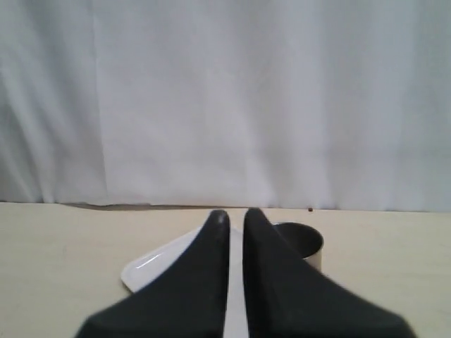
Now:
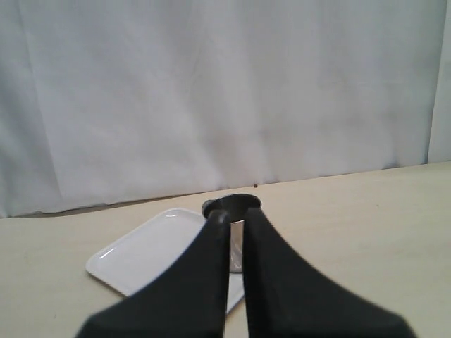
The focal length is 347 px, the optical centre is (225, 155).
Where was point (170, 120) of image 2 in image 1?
[226, 127]
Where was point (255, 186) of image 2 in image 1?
[310, 210]
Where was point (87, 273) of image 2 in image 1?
[122, 283]
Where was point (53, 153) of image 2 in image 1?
[104, 145]
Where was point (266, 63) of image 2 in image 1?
[344, 75]
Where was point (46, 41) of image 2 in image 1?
[111, 30]
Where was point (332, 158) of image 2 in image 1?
[405, 191]
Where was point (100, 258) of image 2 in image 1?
[136, 267]
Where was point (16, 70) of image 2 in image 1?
[79, 58]
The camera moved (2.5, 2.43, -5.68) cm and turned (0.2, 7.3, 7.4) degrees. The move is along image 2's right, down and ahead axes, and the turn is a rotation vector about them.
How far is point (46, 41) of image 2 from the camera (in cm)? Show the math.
Match in image 1: (111, 30)
Lens distortion: small
Corrected for the turn = (111, 30) rotated by (-0.2, -7.3, -7.4) degrees = (44, 44)
Parallax in y = 44 - 41 = 3 px, too small to triangulate
Depth by eye ~ 64.1 cm
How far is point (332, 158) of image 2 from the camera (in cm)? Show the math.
Match in image 1: (405, 191)
Lens distortion: small
Corrected for the turn = (405, 191) rotated by (-0.2, -7.3, -7.4) degrees = (355, 171)
Parallax in x = 355 - 332 = 23 px
Pixels from centre = 355 - 225 = 130 px
Depth = (focal length * move right - pixels from centre * move ahead) / parallax = (347 * 2.5 - 130 * (-5.68)) / 23 = (867.5 - (-738.4)) / 23 = 1605.9 / 23 = 69.8 cm
